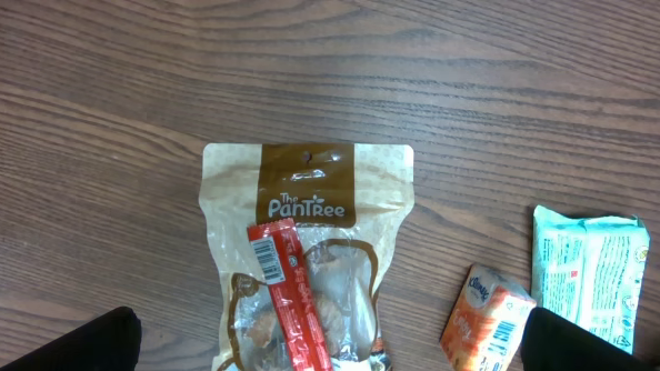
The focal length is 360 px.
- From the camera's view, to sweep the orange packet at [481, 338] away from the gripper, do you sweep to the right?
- yes
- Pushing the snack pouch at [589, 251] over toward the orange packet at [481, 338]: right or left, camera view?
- left
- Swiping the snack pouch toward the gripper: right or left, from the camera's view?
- left
